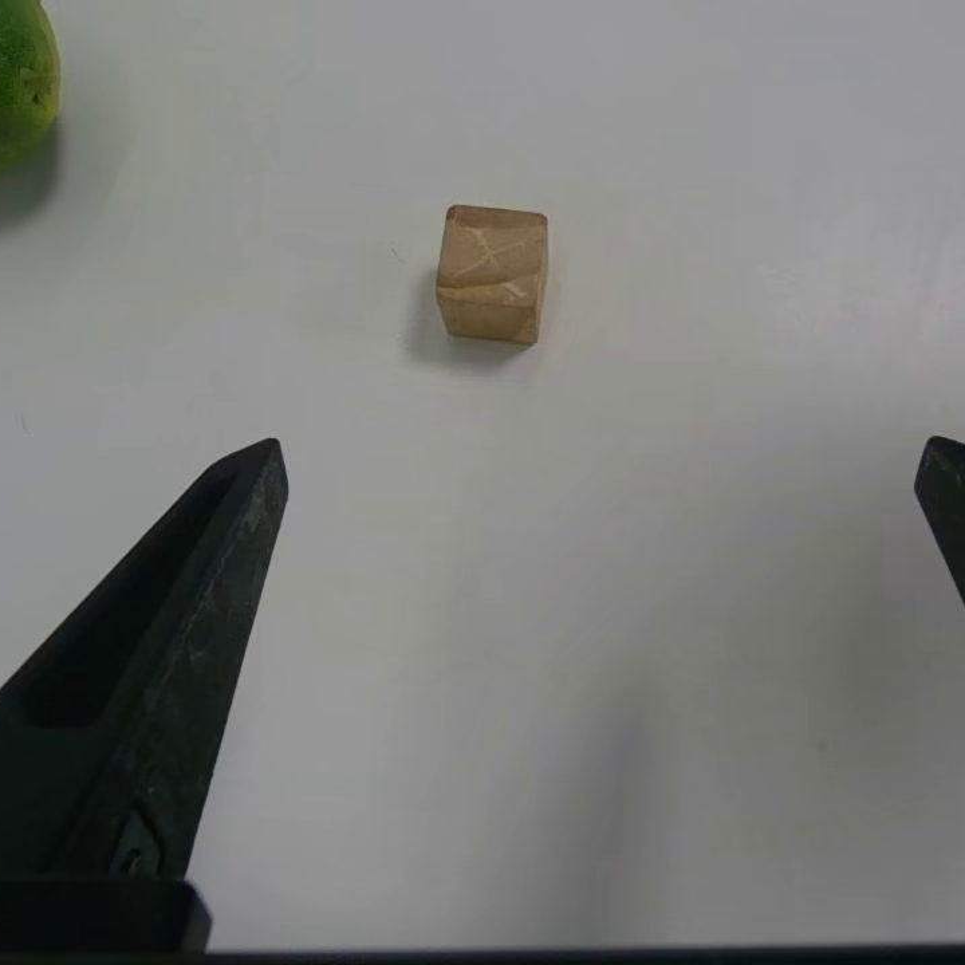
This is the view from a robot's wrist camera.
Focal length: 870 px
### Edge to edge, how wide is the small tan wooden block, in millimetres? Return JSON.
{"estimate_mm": 26}

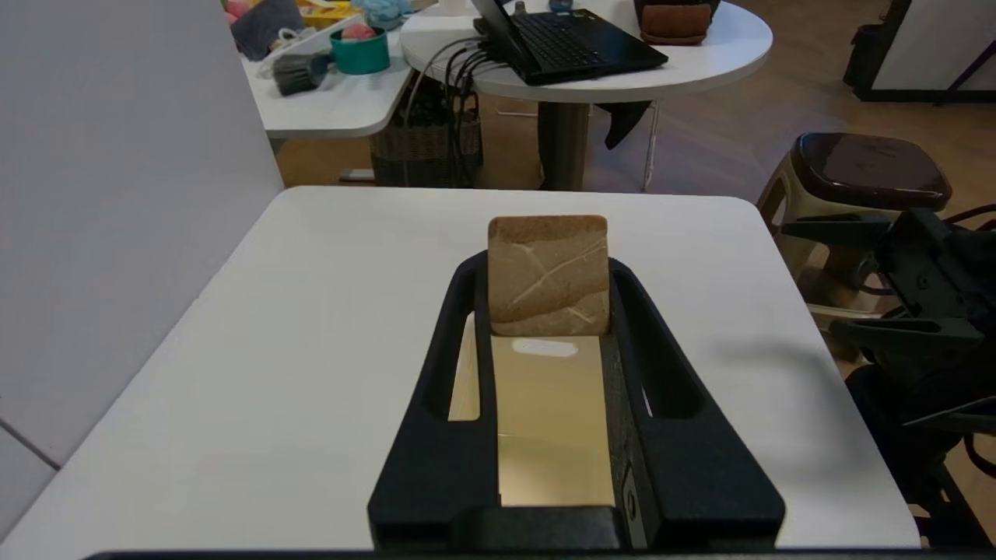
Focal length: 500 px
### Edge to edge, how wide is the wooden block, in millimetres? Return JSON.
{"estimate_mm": 26}

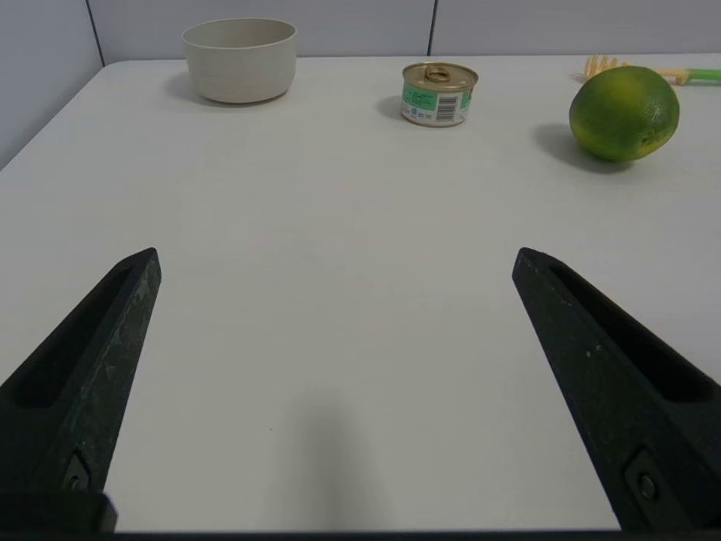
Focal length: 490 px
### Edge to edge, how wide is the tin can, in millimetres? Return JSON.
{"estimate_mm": 59}

